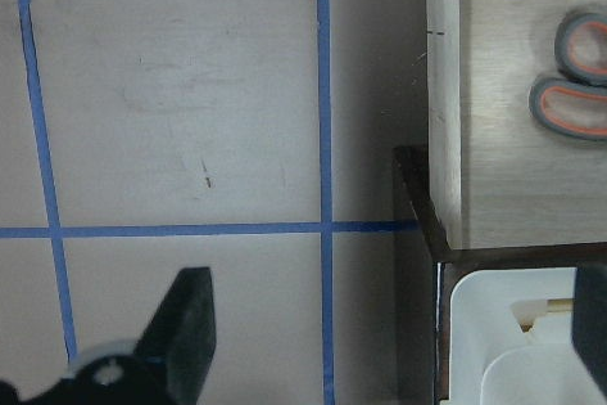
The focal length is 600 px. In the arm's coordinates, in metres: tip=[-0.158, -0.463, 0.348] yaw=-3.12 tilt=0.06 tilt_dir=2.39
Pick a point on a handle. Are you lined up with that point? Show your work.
Handle: pixel (594, 49)
Going straight down, the gripper lands at: (356, 71)
Error right in the image: about 0.143 m
Error up in the image: about 0.028 m
Image right, in the arm's axes = (cos(yaw), sin(yaw)) = (cos(-3.12), sin(-3.12)) = (-1.000, -0.022)
Image up, in the arm's axes = (-sin(yaw), cos(yaw)) = (0.022, -1.000)
Move = error right * image right + error up * image up = 0.143 * (-1.000, -0.022) + 0.028 * (0.022, -1.000) = (-0.142, -0.031) m
Target = tip + move = (-0.158, -0.463) + (-0.142, -0.031) = (-0.300, -0.494) m
Length of the move = sqrt((-0.142)^2 + (-0.031)^2) = 0.145 m
Lined up (within 0.02 m)? 0.145 >= 0.02, so no
